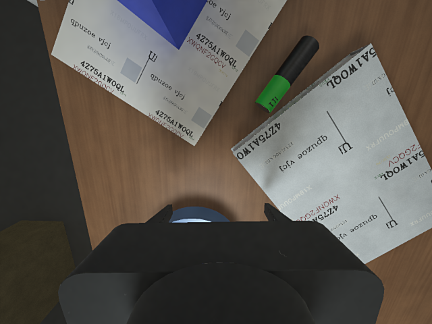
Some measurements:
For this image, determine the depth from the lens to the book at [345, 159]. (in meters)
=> 0.156 m
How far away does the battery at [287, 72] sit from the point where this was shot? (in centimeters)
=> 13.7 cm
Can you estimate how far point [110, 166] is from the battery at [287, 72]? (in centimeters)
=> 20.3 cm
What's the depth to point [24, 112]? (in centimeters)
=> 97.0 cm
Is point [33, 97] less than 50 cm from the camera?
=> No
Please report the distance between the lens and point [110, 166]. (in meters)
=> 0.179 m
